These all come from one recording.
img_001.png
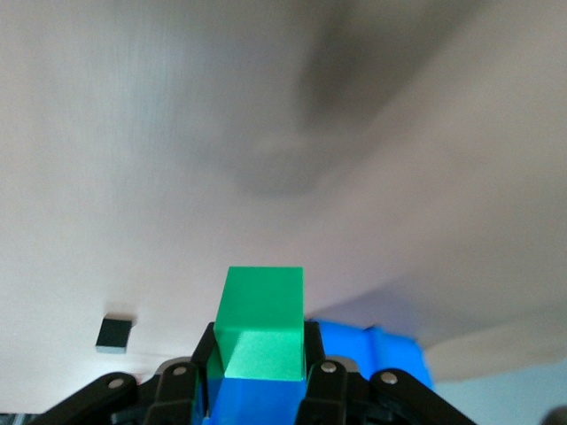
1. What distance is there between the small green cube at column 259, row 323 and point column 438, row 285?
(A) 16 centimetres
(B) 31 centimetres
(B)
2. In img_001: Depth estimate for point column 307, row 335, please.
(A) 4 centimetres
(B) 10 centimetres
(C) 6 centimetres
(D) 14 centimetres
(D)
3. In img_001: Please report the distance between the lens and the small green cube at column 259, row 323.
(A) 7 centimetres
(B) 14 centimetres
(B)
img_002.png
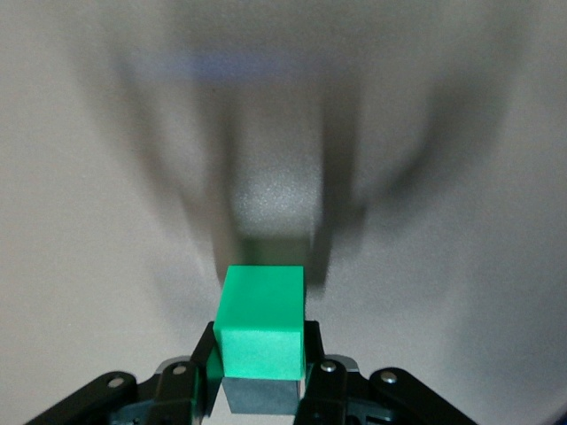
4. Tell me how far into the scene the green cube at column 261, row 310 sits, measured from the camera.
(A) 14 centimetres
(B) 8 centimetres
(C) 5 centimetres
(A)
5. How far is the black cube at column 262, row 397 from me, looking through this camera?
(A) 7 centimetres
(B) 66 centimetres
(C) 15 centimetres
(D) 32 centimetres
(C)
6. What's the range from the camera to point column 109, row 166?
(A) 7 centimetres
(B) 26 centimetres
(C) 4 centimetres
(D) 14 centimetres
(D)
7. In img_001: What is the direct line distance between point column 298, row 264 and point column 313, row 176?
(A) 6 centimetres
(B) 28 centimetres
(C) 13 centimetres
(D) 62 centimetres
(C)
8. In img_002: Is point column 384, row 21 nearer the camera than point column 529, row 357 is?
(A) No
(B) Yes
(B)
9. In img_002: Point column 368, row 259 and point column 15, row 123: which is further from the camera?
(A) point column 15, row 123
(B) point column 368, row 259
(B)
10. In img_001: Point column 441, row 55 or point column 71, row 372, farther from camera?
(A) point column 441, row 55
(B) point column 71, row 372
(B)
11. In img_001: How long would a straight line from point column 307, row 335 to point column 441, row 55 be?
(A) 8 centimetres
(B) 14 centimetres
(B)
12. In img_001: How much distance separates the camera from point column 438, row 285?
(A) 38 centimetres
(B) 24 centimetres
(A)
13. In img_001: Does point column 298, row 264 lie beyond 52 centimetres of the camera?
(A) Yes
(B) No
(B)
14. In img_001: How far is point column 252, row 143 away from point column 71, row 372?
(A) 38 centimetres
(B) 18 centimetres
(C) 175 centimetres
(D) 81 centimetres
(D)
